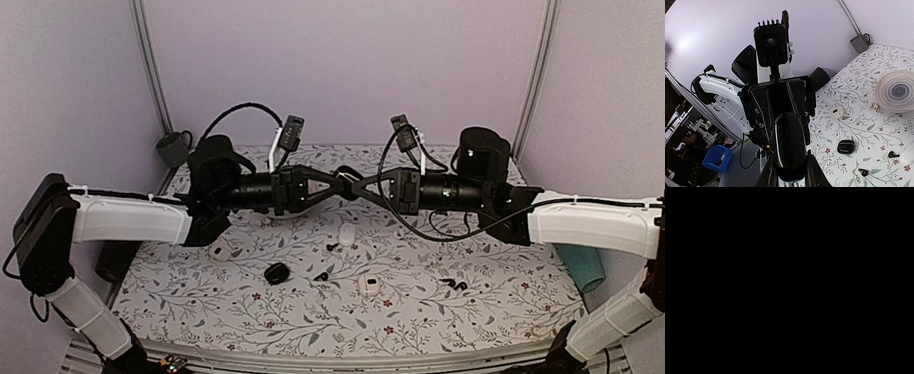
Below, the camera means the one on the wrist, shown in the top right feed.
viewer distance to the white case @ column 838, row 113 - 18 inches
